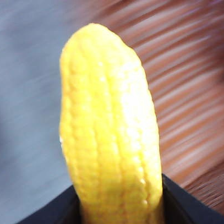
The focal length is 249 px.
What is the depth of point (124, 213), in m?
0.10
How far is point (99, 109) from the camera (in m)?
0.09
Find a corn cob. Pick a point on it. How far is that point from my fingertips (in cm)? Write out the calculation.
Where the fingertips would meet: pixel (123, 182), depth ≈ 13.3 cm
Corn cob: pixel (109, 149), depth ≈ 9.3 cm
Ahead = object depth - fingertip depth = 9.3 - 13.3 = -4.0 cm
Right of the fingertips ≈ -0.5 cm
Down from the fingertips ≈ -2.1 cm
Total distance = sqrt(ahead^2 + right^2 + down^2) = sqrt((-4.0)^2 + (-0.5)^2 + (-2.1)^2) = 4.5 cm
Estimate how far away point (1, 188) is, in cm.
30.4
